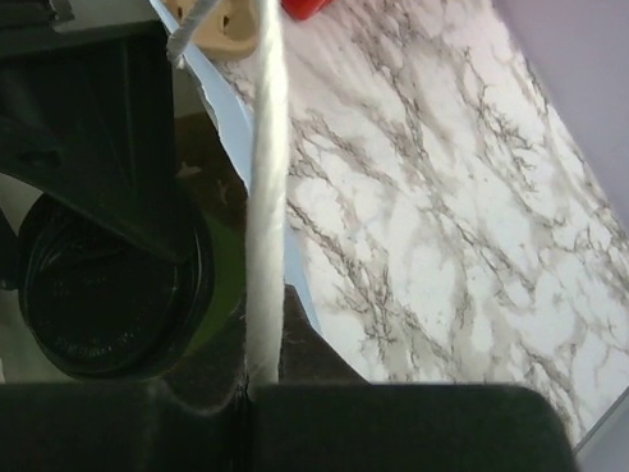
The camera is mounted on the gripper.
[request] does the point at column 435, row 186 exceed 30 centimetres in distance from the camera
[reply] yep
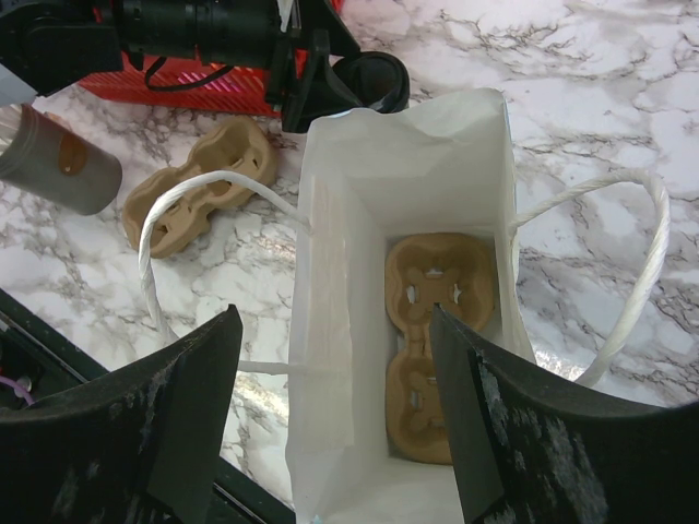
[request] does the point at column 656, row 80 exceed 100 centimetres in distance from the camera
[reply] nope
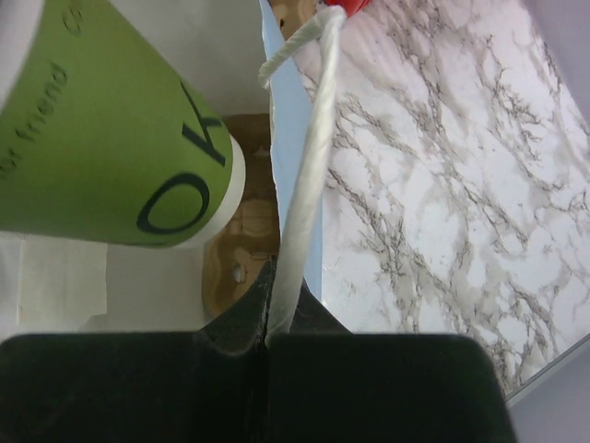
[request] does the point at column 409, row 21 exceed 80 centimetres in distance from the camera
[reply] nope
